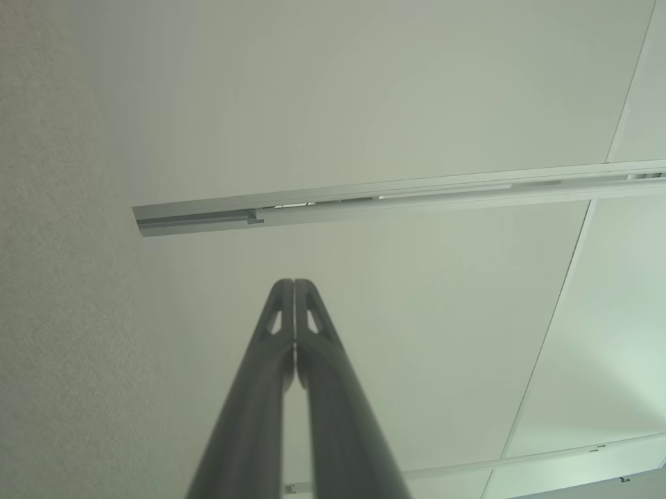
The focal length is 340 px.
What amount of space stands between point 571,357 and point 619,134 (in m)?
0.69

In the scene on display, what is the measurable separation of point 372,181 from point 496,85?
0.29 meters

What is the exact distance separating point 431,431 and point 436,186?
862 mm

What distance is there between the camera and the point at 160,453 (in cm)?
34.4

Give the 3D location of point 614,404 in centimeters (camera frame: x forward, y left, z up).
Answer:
(127.0, -102.2, -56.4)

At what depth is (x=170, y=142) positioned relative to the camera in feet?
2.06

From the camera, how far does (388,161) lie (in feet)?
2.38

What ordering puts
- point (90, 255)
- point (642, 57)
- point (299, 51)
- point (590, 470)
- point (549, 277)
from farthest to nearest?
point (590, 470), point (549, 277), point (642, 57), point (299, 51), point (90, 255)

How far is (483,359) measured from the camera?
105.0 cm

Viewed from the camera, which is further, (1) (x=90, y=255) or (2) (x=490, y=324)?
(2) (x=490, y=324)

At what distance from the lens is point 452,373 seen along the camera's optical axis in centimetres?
105.6

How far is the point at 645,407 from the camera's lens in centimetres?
131.8

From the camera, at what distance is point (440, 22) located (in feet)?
2.07

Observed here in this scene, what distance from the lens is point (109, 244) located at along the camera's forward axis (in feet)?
1.00

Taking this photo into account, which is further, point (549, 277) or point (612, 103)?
point (549, 277)

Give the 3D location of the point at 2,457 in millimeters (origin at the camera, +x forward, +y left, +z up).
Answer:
(152, 174, -110)

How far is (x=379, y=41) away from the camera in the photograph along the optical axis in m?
0.62

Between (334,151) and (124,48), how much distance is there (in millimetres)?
412

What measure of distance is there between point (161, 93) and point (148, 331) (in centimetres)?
44.8

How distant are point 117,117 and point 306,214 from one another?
0.41 metres

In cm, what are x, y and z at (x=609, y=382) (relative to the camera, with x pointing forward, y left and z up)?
(120.0, -94.3, -45.5)

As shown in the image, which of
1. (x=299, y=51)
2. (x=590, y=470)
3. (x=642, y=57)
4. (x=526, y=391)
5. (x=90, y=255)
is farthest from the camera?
(x=590, y=470)

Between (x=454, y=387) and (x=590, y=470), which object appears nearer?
(x=454, y=387)
